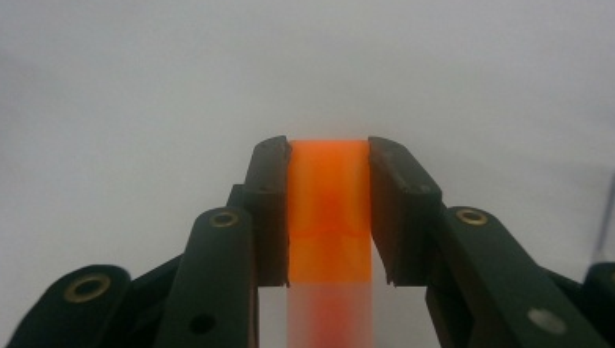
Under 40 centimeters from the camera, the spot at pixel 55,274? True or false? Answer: True.
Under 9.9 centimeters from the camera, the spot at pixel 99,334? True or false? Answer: True.
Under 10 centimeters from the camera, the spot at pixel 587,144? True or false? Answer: False.
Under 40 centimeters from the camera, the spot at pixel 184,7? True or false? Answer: True.
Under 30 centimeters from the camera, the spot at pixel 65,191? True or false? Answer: True.
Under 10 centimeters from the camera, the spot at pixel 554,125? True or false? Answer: False.
